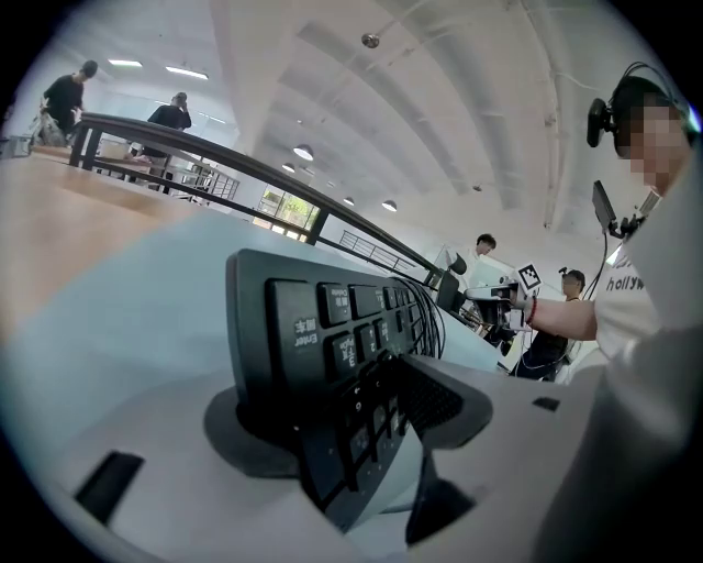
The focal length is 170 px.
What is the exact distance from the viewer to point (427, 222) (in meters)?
4.831

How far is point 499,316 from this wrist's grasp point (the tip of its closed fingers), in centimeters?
41.0

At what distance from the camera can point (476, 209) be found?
362.9cm

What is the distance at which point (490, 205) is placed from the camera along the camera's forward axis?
3330 millimetres

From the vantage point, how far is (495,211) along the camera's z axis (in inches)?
126.68

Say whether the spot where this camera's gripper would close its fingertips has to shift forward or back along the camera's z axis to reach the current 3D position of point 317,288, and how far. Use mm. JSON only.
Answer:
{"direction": "back", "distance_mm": 22}

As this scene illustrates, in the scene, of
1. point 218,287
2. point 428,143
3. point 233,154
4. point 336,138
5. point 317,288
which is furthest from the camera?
point 336,138

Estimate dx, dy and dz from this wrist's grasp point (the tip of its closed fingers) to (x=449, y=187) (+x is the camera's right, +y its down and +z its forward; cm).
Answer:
(277.2, -256.6, 373.7)

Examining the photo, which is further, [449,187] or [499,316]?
[449,187]

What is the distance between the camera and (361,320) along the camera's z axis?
0.106 meters

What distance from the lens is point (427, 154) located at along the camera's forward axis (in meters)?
3.134

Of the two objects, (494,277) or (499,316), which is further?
(494,277)

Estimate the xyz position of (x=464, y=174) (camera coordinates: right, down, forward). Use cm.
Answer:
(271.0, -245.7, 307.5)

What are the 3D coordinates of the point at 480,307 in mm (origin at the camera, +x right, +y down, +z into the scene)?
(323, 74, 343)

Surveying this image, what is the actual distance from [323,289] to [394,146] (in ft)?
15.562

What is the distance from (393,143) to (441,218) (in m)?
2.538

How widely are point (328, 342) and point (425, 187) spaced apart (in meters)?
5.667

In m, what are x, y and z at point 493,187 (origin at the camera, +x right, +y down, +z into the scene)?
(3.321, -2.085, 2.803)

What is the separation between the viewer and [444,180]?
372.7cm

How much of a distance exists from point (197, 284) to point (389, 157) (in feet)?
16.757

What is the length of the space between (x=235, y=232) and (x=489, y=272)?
4899 millimetres

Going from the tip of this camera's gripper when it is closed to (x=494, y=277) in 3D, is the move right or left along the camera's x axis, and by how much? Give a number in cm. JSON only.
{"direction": "right", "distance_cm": 358.6}

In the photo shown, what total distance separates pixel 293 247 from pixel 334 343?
1.782 feet

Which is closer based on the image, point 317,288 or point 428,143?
point 317,288

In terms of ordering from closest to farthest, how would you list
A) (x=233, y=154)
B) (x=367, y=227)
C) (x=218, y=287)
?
(x=218, y=287), (x=233, y=154), (x=367, y=227)

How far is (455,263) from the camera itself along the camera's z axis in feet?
4.906

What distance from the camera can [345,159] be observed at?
463.4cm
